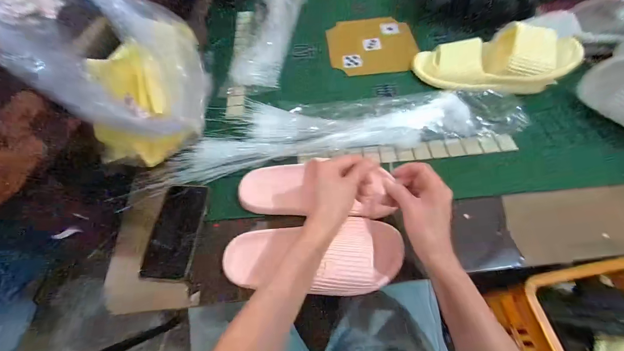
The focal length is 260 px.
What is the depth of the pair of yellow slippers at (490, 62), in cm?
51.5
